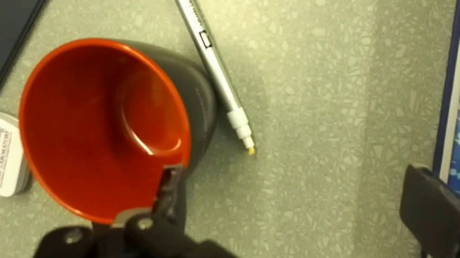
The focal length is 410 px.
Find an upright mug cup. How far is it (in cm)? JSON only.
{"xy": [93, 112], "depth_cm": 25.1}
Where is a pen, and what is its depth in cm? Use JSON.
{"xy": [210, 56], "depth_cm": 24.7}
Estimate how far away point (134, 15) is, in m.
0.264
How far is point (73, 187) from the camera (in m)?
0.216
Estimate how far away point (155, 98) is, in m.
0.265
